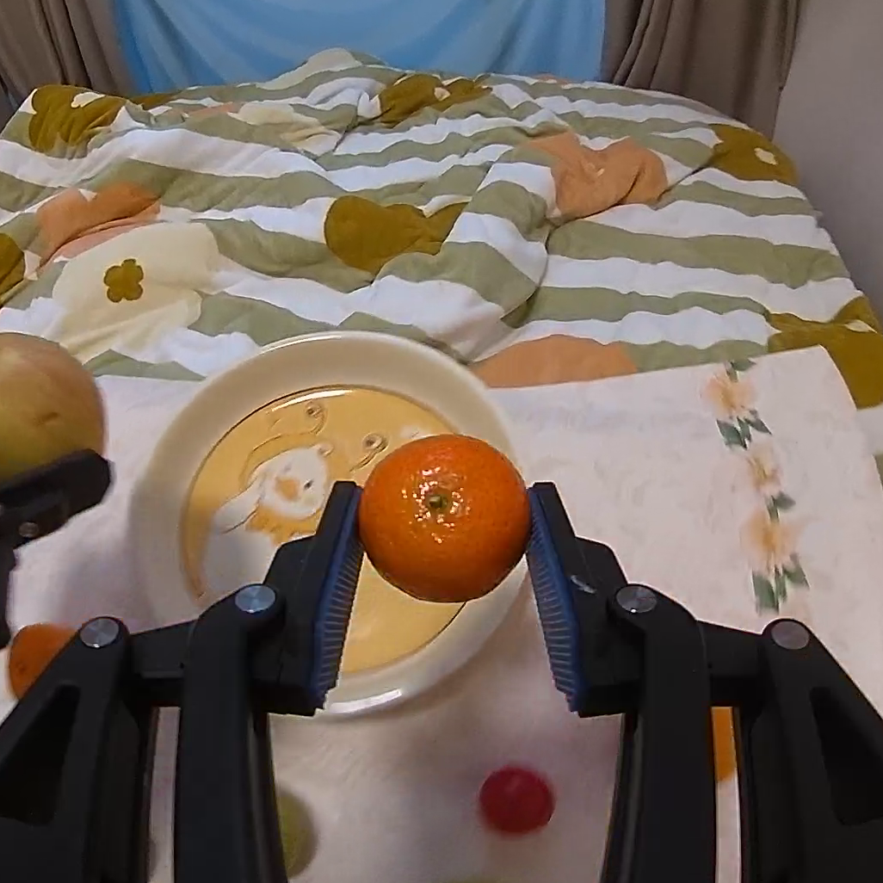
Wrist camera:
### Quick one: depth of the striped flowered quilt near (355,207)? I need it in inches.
~26.1 in

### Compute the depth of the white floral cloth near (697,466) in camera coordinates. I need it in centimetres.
~27.1 cm

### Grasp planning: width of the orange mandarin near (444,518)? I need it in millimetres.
~36 mm

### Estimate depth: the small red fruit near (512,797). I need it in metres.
~0.156 m

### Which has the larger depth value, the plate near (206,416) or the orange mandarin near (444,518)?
the plate

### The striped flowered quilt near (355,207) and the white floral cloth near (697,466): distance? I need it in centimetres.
~53.8 cm

